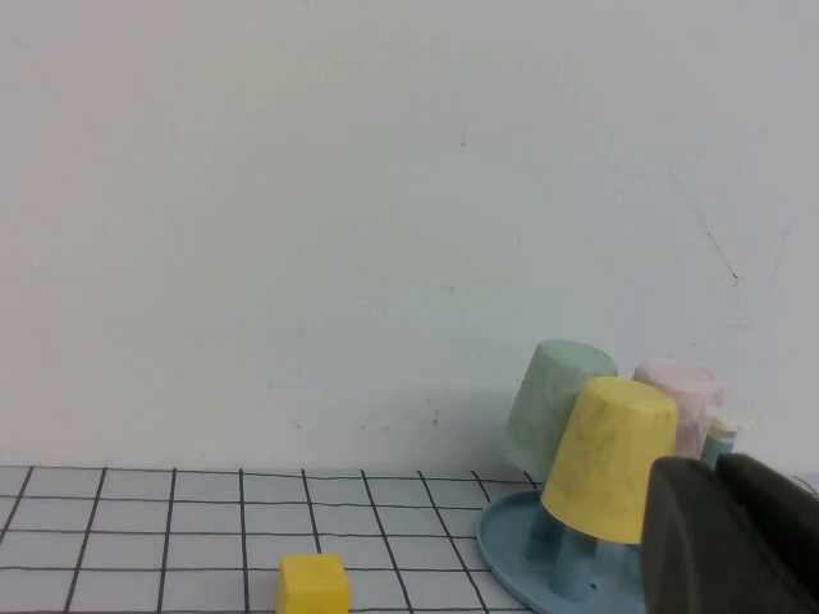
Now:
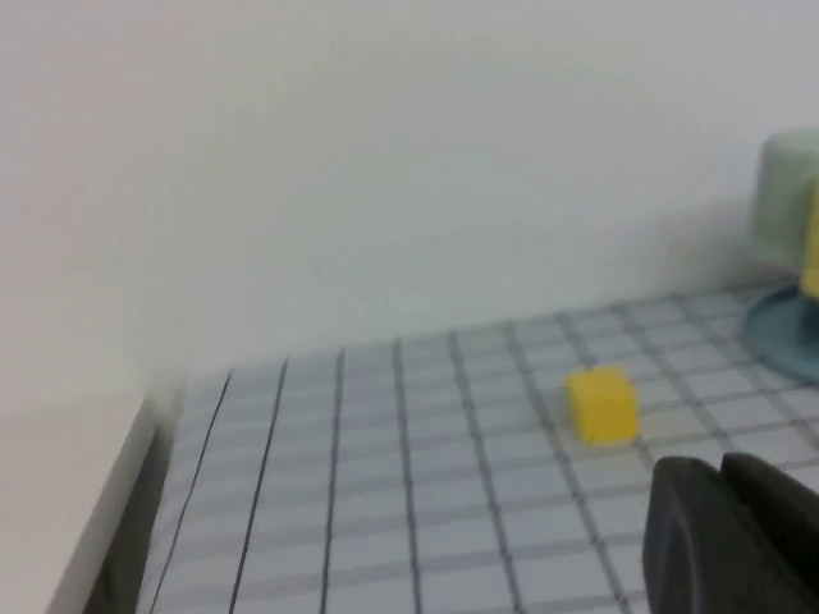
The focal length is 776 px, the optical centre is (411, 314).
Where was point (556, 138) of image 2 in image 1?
[338, 287]
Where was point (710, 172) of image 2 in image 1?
[479, 359]
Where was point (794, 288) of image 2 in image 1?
[535, 494]
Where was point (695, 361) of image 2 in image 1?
[424, 557]
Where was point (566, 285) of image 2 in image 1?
[314, 441]
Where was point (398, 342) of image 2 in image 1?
[105, 468]
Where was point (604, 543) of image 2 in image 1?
out of view
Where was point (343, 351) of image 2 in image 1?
[33, 464]
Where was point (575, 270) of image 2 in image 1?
[327, 427]
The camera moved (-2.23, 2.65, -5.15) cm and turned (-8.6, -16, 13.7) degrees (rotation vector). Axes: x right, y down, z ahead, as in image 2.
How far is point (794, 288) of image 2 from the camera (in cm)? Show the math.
Match in image 1: (535, 494)
Lens distortion: small
Corrected for the turn = (535, 494) rotated by (8.6, 16, -13.7) degrees = (797, 322)
Disparity in y = 322 - 288 = 34 px
Pixels from centre = 322 - 314 = 8 px
Depth = (focal length · move down - pixels from centre · move ahead) / disparity = (776 · 2.65 - 8 · (-5.15)) / 34 = (2056.4 - (-41.2)) / 34 = 2097.6 / 34 = 61.7 cm
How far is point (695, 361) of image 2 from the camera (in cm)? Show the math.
Match in image 1: (424, 557)
Lens distortion: small
Corrected for the turn = (424, 557) rotated by (8.6, 16, -13.7) degrees = (687, 407)
Disparity in y = 407 - 361 = 46 px
Pixels from centre = 407 - 314 = 93 px
Depth = (focal length · move down - pixels from centre · move ahead) / disparity = (776 · 2.65 - 93 · (-5.15)) / 46 = (2056.4 - (-478.95)) / 46 = 2535.35 / 46 = 55.1 cm
